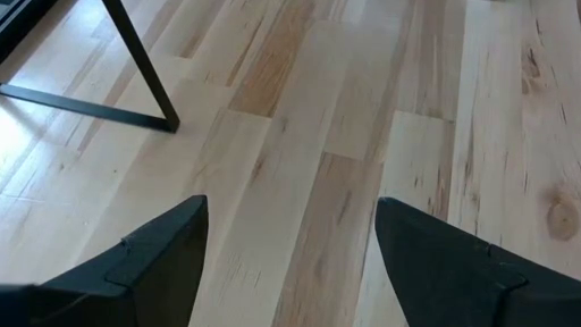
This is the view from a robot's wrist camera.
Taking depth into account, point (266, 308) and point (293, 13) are 25.6 cm apart.
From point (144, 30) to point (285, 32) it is 13.5 cm.
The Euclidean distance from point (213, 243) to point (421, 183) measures 14.1 cm.
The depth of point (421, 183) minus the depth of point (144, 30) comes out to -8.8 cm.
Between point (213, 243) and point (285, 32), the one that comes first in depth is point (213, 243).
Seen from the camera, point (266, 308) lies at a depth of 21.3 cm.
